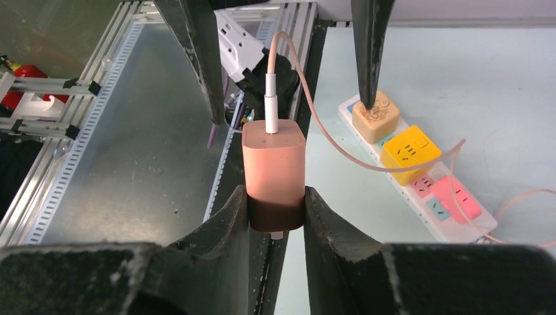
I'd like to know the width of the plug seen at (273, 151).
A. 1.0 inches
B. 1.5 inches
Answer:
A.
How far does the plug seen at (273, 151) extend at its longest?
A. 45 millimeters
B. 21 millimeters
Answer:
A.
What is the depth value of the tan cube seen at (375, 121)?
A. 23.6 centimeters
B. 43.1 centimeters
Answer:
B.
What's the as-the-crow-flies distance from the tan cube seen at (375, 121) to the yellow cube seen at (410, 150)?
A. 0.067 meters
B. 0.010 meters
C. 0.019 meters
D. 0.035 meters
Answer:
A.
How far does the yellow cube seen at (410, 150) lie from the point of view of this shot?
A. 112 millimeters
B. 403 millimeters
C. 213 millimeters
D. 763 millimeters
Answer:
B.
